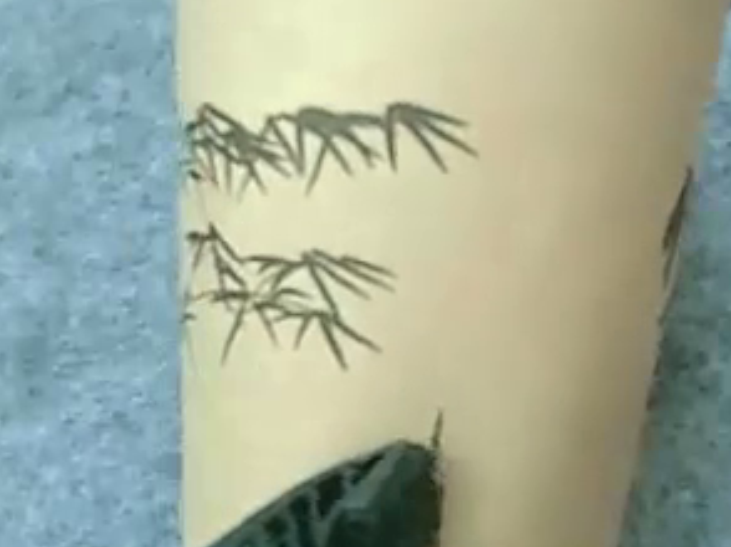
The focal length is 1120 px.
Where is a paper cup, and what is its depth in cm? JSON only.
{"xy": [448, 36], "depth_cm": 11.3}
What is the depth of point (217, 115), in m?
0.12
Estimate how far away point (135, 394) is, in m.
0.16
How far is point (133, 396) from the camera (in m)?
0.16
